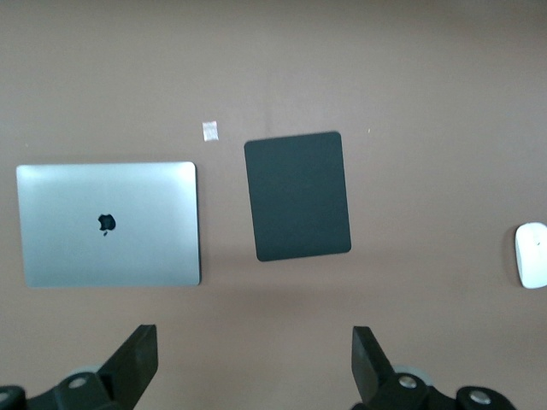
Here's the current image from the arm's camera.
pixel (483, 362) distance from lens ... 585 mm.
lens-to-pixel (78, 275) distance ... 567 mm.
distance from camera to pixel (527, 19) ... 535 mm.
pixel (93, 127) depth from viewpoint ... 556 mm.
estimated 3D distance, pixel (184, 235) to pixel (527, 19) ... 665 mm.
